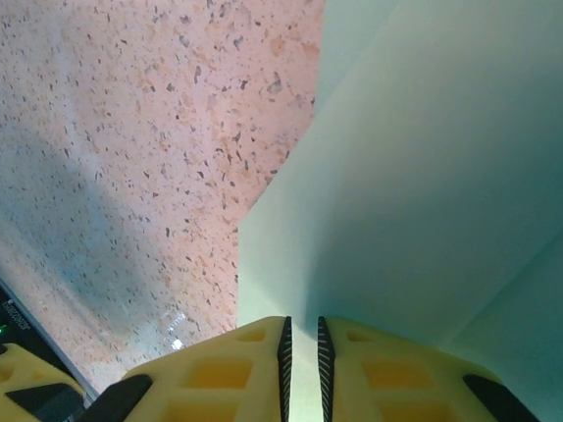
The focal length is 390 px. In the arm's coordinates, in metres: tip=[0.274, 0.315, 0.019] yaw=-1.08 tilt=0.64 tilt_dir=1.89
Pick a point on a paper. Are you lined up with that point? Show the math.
Paper: pixel (445, 149)
Going straight down, the gripper lands at: (324, 317)
Offset right in the picture ≈ 0.025 m
Offset up in the picture ≈ 0.048 m
Picture right, in the arm's axes = (cos(yaw), sin(yaw)) = (cos(-1.08), sin(-1.08)) = (0.471, -0.882)
Picture up, in the arm's axes = (-sin(yaw), cos(yaw)) = (0.882, 0.471)
Move = offset right × picture right + offset up × picture up = 0.025 × (0.471, -0.882) + 0.048 × (0.882, 0.471) = (0.054, 0.001) m
New position = tip + move = (0.274, 0.315) + (0.054, 0.001) = (0.328, 0.316) m
Length of the move = √(0.054² + 0.001²) = 0.054 m
Lined up (within 0.02 m)? 0.054 ≥ 0.02, so no
